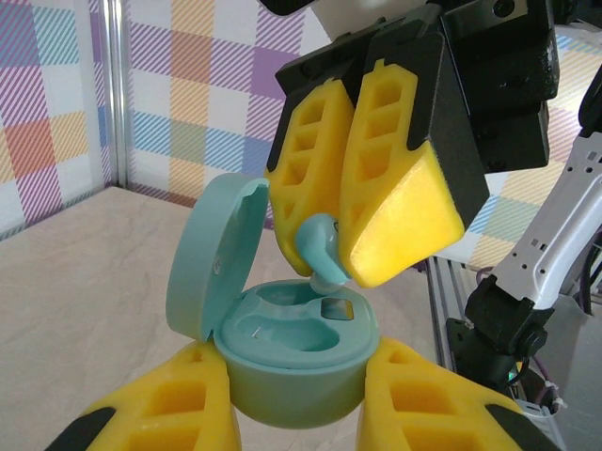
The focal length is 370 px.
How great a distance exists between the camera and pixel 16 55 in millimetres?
578

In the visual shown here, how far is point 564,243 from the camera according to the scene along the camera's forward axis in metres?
0.392

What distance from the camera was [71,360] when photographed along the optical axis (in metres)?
0.427

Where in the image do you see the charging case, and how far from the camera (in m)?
(292, 353), 0.074 m

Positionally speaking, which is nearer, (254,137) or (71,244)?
(71,244)

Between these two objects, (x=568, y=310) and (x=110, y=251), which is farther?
(x=568, y=310)

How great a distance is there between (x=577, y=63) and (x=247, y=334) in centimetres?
76.3

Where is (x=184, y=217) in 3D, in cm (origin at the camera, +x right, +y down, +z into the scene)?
(-23.0, -1.9, 76.7)

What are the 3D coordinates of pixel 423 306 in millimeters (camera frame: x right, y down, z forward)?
(222, 139, 639)

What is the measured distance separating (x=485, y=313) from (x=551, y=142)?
39.9cm

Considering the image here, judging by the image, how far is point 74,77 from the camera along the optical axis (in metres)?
0.700

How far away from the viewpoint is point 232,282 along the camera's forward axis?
0.306ft

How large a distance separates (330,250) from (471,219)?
46 millimetres

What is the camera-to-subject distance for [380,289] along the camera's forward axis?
25.96 inches

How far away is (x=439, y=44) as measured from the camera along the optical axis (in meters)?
0.102

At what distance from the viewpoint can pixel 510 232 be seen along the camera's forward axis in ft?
2.445

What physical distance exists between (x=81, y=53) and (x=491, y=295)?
812 millimetres

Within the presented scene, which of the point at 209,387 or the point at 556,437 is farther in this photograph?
the point at 556,437
